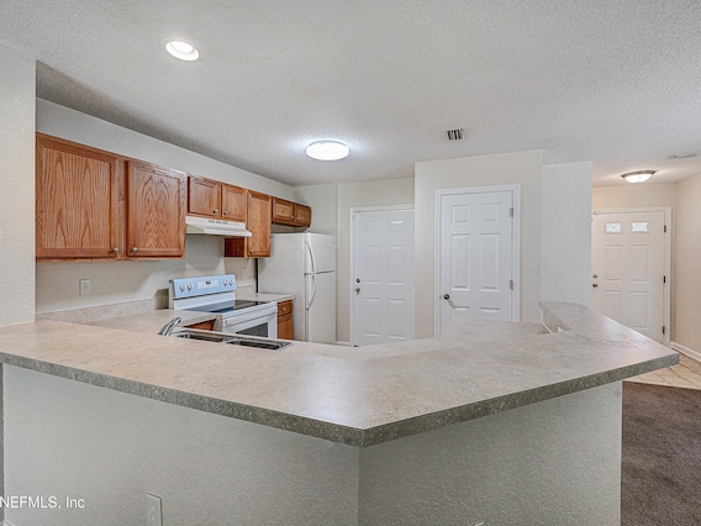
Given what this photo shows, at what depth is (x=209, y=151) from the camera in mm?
3378

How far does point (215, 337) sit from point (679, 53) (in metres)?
2.69

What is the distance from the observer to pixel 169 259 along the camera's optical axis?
3.04 metres

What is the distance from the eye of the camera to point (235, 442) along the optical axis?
1024mm

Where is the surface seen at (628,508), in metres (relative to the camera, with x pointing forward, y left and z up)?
(1.92, -1.52, -1.34)

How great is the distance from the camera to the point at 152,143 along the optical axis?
2926mm

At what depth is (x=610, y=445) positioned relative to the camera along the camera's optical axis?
1230mm

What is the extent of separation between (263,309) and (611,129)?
3.41 m

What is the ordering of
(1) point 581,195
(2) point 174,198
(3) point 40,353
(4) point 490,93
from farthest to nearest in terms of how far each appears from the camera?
(1) point 581,195
(2) point 174,198
(4) point 490,93
(3) point 40,353

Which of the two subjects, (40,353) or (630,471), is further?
(630,471)

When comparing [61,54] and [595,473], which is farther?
[61,54]

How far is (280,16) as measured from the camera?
1.51 meters

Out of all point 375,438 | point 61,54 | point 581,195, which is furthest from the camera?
point 581,195

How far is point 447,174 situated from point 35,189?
3.39 metres

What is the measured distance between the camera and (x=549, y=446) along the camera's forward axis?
3.66 ft

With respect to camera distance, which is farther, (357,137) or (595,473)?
(357,137)

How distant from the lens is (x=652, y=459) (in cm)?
236

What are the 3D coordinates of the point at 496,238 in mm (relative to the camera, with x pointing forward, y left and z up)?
(3601, -1501, 248)

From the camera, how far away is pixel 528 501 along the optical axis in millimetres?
1079

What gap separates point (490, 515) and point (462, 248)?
2.97 metres

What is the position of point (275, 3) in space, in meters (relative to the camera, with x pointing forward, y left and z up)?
(1.43, 0.31, 1.07)

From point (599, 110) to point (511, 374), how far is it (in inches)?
96.8

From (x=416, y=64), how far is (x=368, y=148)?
1.45 metres
